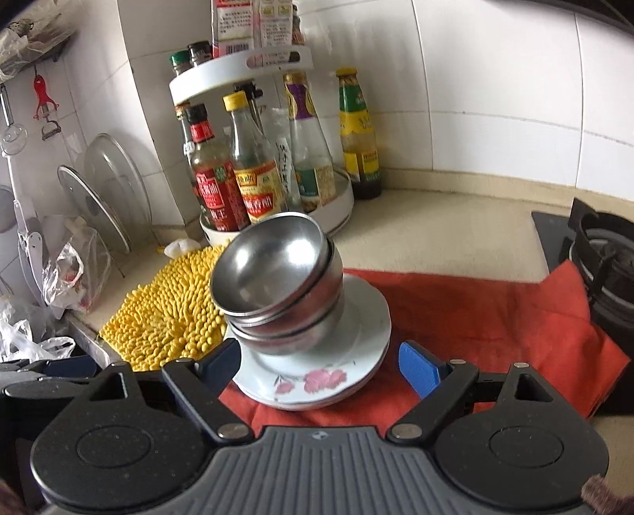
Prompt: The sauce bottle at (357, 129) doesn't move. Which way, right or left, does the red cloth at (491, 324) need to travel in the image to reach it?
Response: left

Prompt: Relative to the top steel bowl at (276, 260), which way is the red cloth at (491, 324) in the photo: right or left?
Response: right

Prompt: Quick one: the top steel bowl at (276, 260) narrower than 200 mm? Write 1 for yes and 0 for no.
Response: 1

